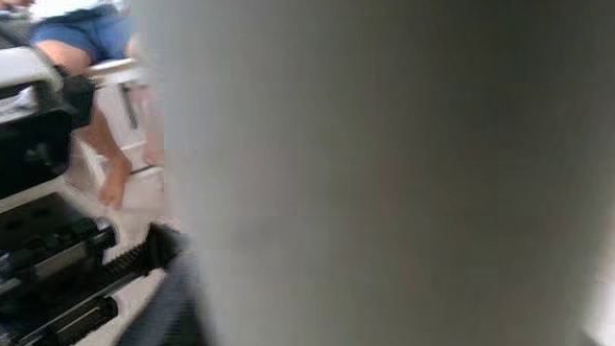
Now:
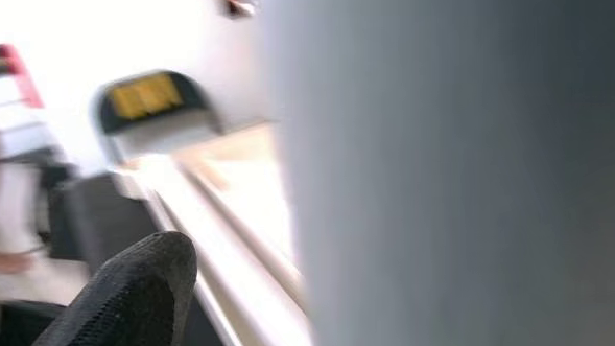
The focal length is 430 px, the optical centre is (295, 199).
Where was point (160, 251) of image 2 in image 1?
on the gripper
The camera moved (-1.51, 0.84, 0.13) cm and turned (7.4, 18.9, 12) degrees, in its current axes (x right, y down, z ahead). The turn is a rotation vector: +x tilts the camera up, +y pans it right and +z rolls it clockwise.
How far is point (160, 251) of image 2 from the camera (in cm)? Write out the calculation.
In image 1: it moves with the camera, so can't triangulate
Depth by eye ≈ 8.6 cm
